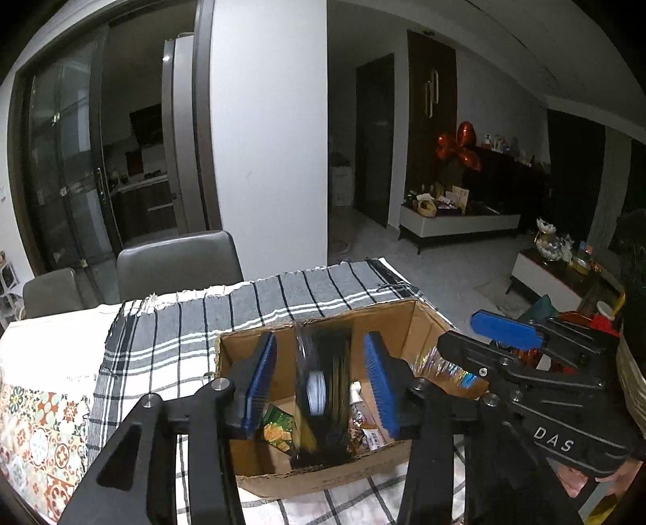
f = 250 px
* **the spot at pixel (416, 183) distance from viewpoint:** 2.29 metres
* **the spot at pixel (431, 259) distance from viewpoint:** 2.20 metres
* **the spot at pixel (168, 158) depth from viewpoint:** 1.16 metres
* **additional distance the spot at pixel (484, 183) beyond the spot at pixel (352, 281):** 1.74 metres
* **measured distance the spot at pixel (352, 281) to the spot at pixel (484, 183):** 2.79 metres
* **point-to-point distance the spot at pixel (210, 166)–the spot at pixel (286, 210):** 0.48 metres
